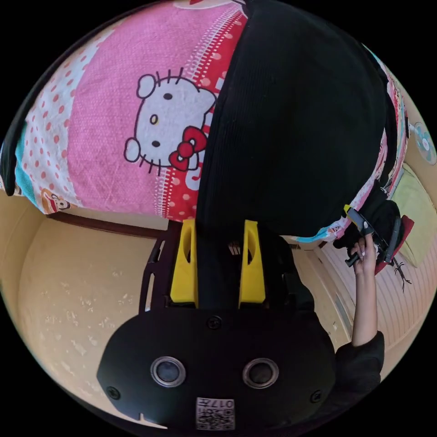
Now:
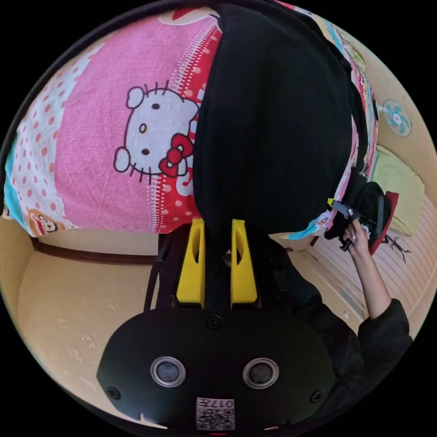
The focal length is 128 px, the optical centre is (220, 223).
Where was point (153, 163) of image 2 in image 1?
[163, 155]
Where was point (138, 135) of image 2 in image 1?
[148, 127]
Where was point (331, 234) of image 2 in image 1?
[340, 244]
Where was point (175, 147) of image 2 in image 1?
[187, 140]
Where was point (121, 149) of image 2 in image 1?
[131, 140]
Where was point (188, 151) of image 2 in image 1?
[201, 145]
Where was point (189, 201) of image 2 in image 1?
[198, 196]
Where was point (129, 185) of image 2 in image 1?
[139, 174]
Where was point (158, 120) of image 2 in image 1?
[170, 112]
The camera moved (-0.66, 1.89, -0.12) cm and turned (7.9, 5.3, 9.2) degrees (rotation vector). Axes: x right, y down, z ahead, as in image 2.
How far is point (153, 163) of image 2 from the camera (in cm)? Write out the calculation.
Match in image 1: (163, 155)
Lens distortion: too large to triangulate
Depth by eye ≈ 10.4 cm
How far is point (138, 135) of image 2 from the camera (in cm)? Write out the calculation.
Match in image 1: (148, 127)
Lens distortion: too large to triangulate
Depth by eye ≈ 8.4 cm
